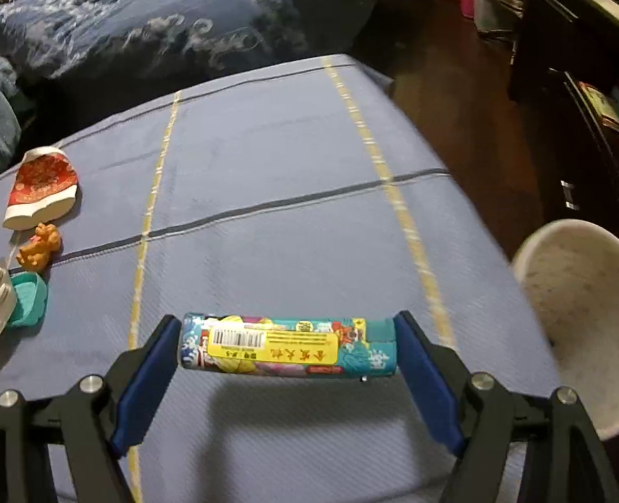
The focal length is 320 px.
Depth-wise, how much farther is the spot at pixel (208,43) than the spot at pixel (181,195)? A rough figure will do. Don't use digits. fifteen centimetres
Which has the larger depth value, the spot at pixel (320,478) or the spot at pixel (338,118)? the spot at pixel (338,118)
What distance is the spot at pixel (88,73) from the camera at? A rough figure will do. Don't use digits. forty-two centimetres
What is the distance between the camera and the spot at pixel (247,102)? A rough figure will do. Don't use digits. twenty-six centimetres
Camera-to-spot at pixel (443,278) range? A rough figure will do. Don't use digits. sixteen centimetres
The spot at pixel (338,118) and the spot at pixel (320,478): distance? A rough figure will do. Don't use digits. twenty-three centimetres
